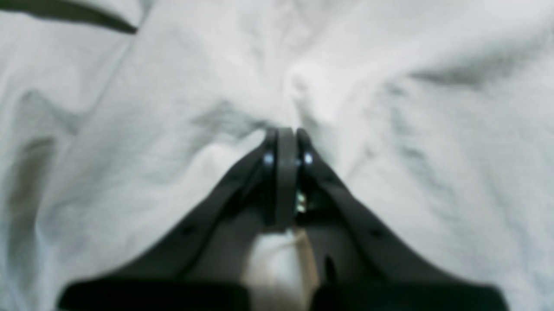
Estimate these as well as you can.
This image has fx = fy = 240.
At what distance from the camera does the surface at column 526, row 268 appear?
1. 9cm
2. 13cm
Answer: 2
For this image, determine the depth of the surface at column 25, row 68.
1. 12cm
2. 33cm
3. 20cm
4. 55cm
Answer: 1
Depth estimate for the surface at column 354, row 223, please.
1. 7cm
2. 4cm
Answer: 1
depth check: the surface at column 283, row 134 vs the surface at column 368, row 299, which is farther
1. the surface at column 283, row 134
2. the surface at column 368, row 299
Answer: 1
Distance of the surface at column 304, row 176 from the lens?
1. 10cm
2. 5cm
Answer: 1
